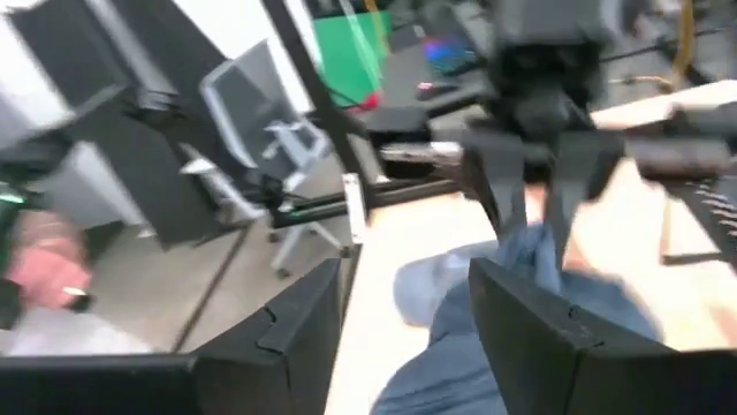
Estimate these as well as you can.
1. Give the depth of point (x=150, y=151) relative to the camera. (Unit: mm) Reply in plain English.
From the lens, point (x=150, y=151) is about 2543 millimeters away.
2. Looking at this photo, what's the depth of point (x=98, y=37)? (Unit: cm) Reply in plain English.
In this image, the depth of point (x=98, y=37) is roughly 222.9 centimeters.
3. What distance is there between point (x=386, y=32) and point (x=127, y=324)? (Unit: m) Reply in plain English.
The distance separating point (x=386, y=32) and point (x=127, y=324) is roughly 3.172 meters.
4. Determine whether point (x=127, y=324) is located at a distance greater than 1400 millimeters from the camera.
Yes
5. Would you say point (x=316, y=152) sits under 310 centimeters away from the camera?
Yes
